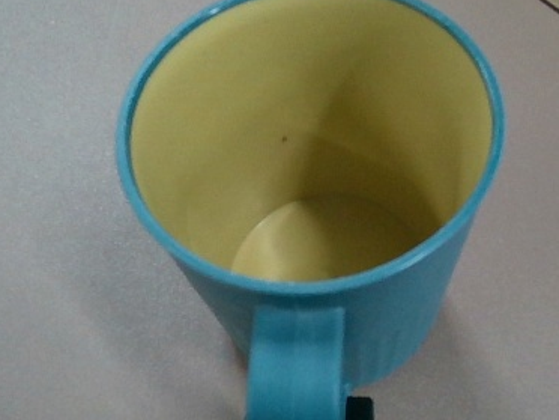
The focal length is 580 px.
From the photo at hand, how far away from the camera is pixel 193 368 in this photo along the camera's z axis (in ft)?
0.646

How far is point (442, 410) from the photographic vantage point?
185mm

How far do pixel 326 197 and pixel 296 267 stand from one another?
28 millimetres

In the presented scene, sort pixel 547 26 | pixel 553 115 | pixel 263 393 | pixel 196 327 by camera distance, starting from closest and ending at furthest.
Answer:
pixel 263 393 < pixel 196 327 < pixel 553 115 < pixel 547 26

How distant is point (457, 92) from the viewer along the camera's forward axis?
0.141 metres

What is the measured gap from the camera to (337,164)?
0.197 m

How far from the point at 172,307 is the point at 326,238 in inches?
2.34

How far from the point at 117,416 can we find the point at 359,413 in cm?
8.4

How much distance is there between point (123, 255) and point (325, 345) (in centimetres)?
12.9

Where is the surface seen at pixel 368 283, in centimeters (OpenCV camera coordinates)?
(1.7, 1.4, 10.7)

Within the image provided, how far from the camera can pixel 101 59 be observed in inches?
10.82

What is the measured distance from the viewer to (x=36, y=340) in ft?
0.671

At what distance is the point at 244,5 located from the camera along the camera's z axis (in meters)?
0.145

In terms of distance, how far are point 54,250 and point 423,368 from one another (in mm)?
139

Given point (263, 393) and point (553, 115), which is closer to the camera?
point (263, 393)

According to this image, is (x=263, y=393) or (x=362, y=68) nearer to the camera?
(x=263, y=393)

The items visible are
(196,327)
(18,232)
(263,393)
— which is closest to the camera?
(263,393)

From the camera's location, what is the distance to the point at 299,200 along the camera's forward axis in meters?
0.213

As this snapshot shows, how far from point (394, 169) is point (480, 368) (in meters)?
0.075

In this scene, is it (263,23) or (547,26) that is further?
(547,26)

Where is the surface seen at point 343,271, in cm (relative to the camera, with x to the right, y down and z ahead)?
(2.3, 2.2, 20.3)

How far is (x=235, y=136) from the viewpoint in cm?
17.2

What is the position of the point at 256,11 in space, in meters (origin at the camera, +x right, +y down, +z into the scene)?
(-0.005, -0.049, 0.147)
